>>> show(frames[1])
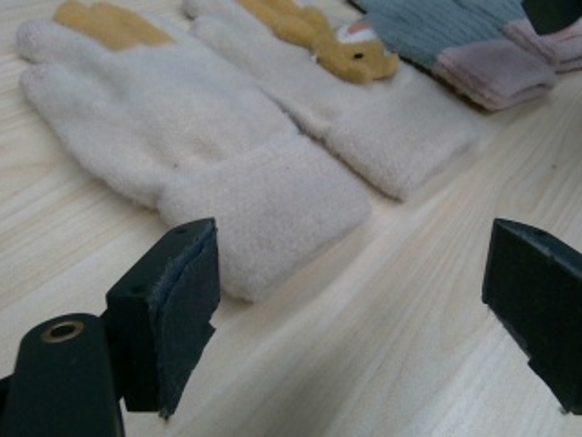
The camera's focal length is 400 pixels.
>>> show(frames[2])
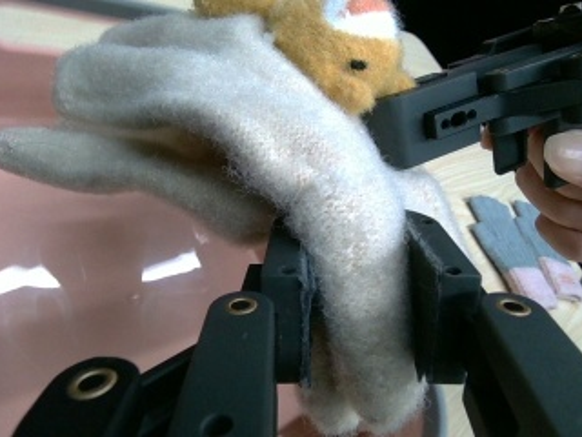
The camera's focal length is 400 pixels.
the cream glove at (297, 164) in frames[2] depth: 3.5 inches
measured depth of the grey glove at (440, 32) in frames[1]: 10.6 inches
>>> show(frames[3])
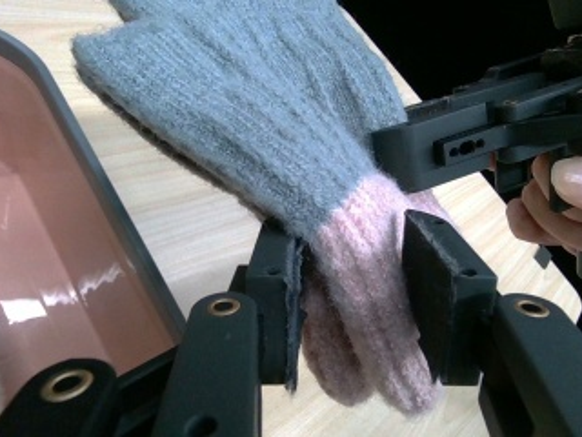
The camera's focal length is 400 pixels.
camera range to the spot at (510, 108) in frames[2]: 4.7 inches
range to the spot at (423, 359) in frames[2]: 3.3 inches
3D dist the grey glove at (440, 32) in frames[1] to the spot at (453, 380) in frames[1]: 9.2 inches
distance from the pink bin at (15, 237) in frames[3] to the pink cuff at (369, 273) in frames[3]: 8.8 inches
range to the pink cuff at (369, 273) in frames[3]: 3.5 inches
